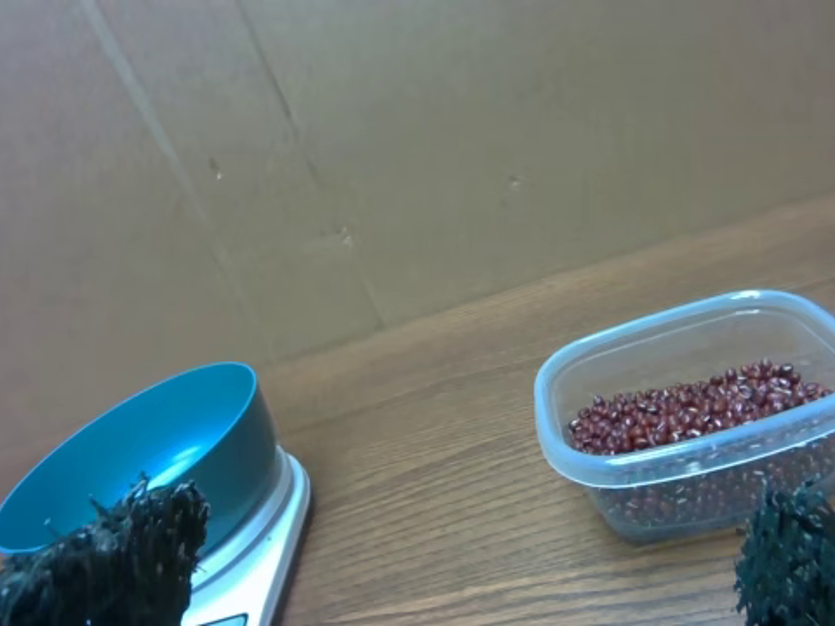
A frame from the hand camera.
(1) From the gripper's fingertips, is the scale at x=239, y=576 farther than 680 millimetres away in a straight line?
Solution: nope
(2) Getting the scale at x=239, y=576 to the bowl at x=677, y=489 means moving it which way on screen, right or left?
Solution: right
